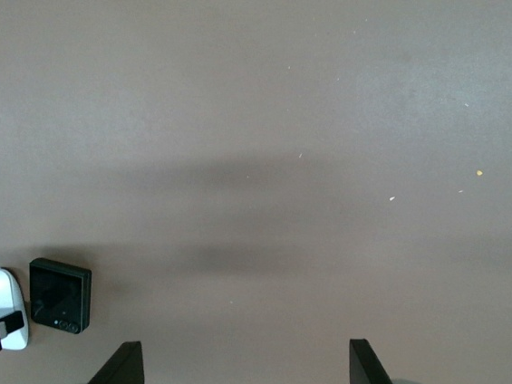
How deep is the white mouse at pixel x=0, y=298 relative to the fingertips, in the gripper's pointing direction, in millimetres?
261 millimetres.
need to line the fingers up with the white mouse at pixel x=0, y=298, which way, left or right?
Left.
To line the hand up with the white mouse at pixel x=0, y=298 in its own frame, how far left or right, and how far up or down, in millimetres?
Left by 318 millimetres and down by 69 millimetres.
